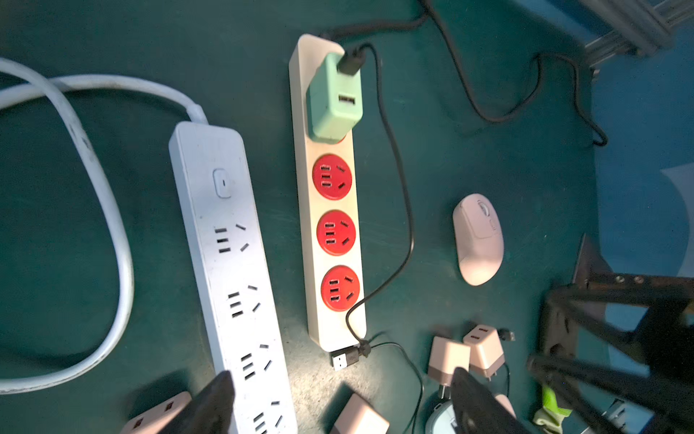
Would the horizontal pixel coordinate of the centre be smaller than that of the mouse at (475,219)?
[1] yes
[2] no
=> 1
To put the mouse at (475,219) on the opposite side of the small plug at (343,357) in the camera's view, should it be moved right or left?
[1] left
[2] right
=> 1
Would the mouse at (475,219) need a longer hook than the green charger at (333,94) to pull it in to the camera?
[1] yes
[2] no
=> 1
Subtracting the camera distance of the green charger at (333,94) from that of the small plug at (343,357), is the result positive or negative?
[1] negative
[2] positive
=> 2
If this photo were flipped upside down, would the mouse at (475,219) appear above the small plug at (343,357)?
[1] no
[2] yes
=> 1
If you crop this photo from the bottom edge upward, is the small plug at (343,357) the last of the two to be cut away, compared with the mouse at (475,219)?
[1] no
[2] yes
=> 1
